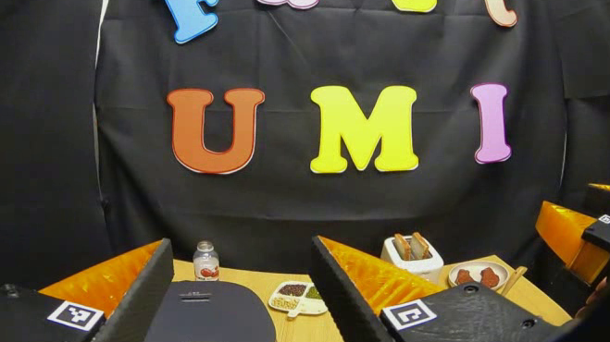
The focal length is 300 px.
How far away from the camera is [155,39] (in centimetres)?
81.7

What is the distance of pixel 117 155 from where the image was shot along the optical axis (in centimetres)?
84.2

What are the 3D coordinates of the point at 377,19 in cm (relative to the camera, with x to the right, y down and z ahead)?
(26.0, -53.9, 82.7)

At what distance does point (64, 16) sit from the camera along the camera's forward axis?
56.8cm

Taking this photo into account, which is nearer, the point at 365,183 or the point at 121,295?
the point at 121,295

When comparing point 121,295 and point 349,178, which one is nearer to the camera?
point 121,295

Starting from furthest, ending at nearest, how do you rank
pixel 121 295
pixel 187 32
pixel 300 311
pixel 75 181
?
pixel 187 32
pixel 75 181
pixel 300 311
pixel 121 295

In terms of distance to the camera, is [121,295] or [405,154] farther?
[405,154]

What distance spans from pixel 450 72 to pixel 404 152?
0.337m

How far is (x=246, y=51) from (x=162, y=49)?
30.0 centimetres

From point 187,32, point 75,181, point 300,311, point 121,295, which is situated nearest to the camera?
point 121,295

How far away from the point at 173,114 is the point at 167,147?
126 millimetres

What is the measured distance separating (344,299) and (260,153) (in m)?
0.803

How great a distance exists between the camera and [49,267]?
620 millimetres

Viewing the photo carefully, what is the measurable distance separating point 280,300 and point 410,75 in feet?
2.702

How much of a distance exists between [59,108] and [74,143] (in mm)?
139

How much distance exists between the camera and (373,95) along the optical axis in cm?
87.1

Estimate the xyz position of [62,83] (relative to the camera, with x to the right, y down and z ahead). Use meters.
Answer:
(-0.733, -0.270, 0.634)

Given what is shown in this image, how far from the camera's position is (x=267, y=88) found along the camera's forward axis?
0.870 metres

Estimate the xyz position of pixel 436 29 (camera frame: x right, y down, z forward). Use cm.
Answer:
(47.5, -50.7, 82.4)

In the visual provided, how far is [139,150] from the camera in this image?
2.782 feet

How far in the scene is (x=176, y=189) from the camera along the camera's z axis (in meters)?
0.879

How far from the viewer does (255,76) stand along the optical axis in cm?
86.2
